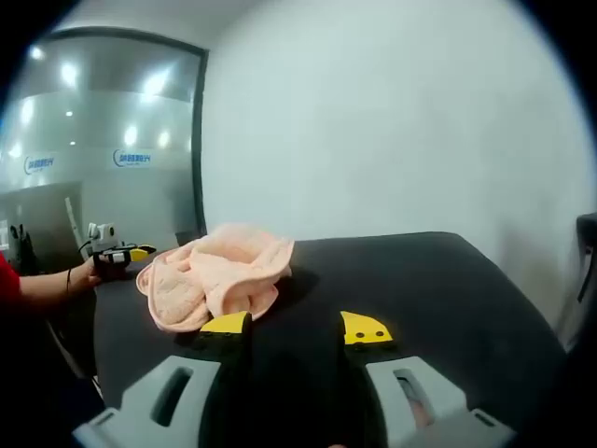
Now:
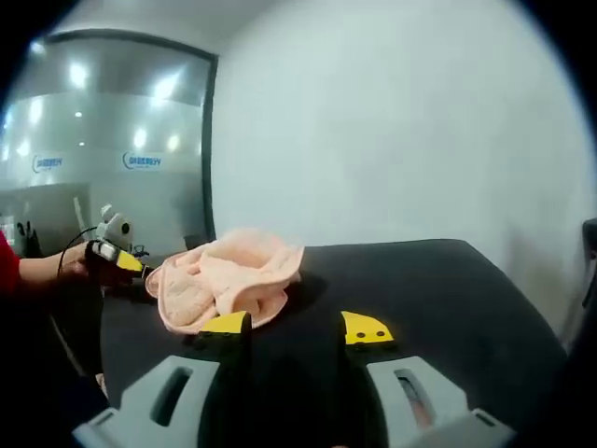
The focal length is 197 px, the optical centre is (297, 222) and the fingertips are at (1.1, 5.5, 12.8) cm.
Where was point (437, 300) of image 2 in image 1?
[433, 293]
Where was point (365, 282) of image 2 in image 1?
[357, 275]
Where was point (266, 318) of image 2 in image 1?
[257, 314]
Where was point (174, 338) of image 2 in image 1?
[166, 336]
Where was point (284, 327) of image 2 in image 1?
[276, 322]
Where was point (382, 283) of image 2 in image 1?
[375, 276]
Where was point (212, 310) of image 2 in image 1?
[203, 307]
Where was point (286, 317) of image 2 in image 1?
[277, 312]
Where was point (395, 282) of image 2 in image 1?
[388, 275]
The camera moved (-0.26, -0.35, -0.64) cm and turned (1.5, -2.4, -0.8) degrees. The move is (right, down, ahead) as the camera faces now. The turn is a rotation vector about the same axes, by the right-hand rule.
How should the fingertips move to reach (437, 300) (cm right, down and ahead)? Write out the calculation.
In image 1: (433, 293)
Lens distortion: too large to triangulate
Depth by eye ≈ 17.4 cm
Right of the camera ≈ 16.3 cm
Down from the camera ≈ 9.0 cm
Offset = (right, down, depth) - fingertips = (16.3, 9.0, 17.4) - (1.1, 5.5, 12.8) = (15.2, 3.5, 4.6) cm
Would the fingertips close on that exact spot? no
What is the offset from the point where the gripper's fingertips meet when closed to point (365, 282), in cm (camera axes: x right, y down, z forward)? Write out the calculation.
In image 1: (357, 275)
Lens distortion: small
Without the rotation = (357, 275) rotated by (-1.5, 2.4, 0.8) degrees = (366, 282)
Shift in x = 366 - 365 = 1 px, too small to triangulate
Depth by eye ≈ 28.6 cm
Right of the camera ≈ 10.5 cm
Down from the camera ≈ 9.3 cm
Offset = (right, down, depth) - fingertips = (10.5, 9.3, 28.6) - (1.1, 5.5, 12.8) = (9.4, 3.8, 15.8) cm
Would the fingertips close on that exact spot? no
